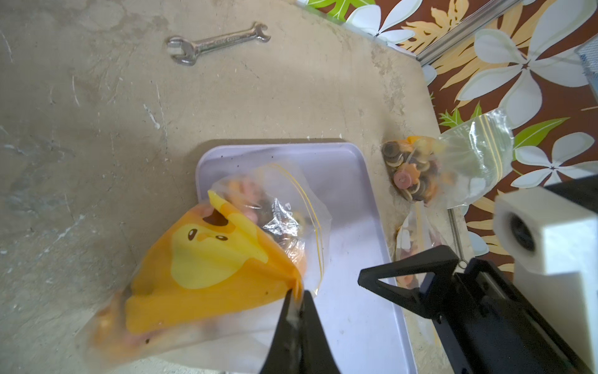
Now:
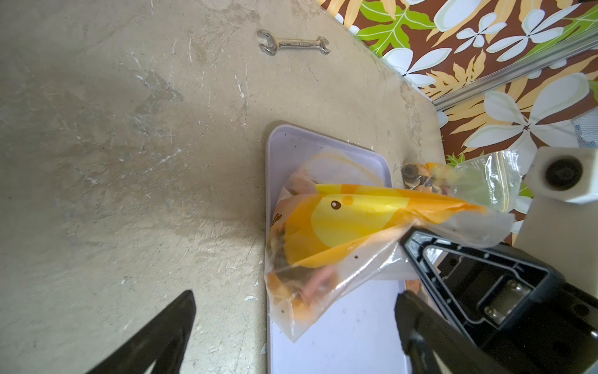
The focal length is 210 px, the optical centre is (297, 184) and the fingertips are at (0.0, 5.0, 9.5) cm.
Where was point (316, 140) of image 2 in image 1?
[263, 151]
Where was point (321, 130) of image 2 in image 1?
[271, 135]
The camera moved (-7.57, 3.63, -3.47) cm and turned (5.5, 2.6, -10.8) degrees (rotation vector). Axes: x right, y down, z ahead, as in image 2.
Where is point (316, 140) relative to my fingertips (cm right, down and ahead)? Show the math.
In image 1: (263, 151)
Lens distortion: small
Corrected for the turn = (263, 151) rotated by (-5.5, -2.6, 10.8) degrees = (259, 164)
Disparity in x = 259 - 316 = -57 px
Pixels from centre = 259 - 297 = -38 px
Depth = (focal length × move right - pixels from centre × move ahead) / disparity = (210 × (-7.57) - (-38) × (-3.47)) / (-57) = (-1589.7 - 131.86) / (-57) = -1721.56 / (-57) = 30.2 cm
Right of the camera ≈ 2.7 cm
Down from the camera ≈ -6.0 cm
Offset = (right, down, depth) - fingertips = (2.7, -6.0, 30.2) - (0.0, 5.0, 9.5) = (2.7, -11.0, 20.7) cm
Would closing now pinch that exact spot? no
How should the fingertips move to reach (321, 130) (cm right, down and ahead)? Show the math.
In image 1: (271, 135)
Lens distortion: small
Corrected for the turn = (271, 135) rotated by (-5.5, -2.6, 10.8) degrees = (270, 151)
Disparity in x = 270 - 321 = -51 px
Pixels from centre = 270 - 297 = -27 px
Depth = (focal length × move right - pixels from centre × move ahead) / disparity = (210 × (-7.57) - (-27) × (-3.47)) / (-51) = (-1589.7 - 93.69) / (-51) = -1683.39 / (-51) = 33.0 cm
Right of the camera ≈ 3.8 cm
Down from the camera ≈ -7.9 cm
Offset = (right, down, depth) - fingertips = (3.8, -7.9, 33.0) - (0.0, 5.0, 9.5) = (3.8, -12.9, 23.5) cm
Would closing now pinch that exact spot? no
